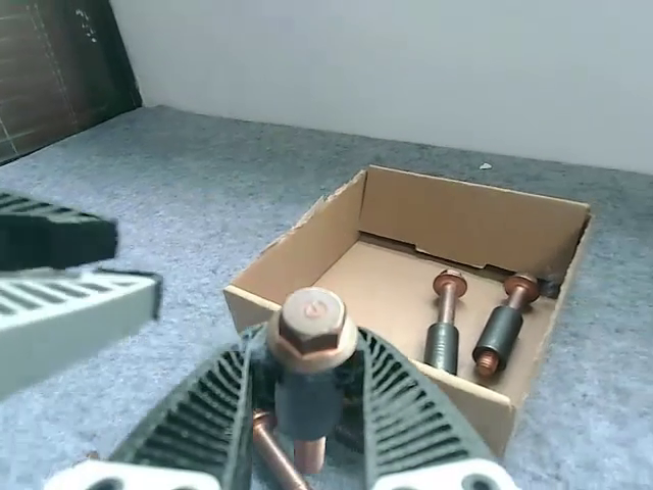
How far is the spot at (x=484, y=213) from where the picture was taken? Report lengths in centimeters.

29.3 centimeters

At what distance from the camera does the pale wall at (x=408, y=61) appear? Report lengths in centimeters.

45.0 centimeters

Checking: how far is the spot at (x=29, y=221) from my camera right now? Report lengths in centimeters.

10.8 centimeters

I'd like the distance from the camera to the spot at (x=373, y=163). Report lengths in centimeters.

46.0 centimeters

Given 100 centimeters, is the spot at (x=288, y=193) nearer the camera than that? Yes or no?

yes

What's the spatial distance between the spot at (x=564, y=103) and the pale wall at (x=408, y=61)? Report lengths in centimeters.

14.8 centimeters

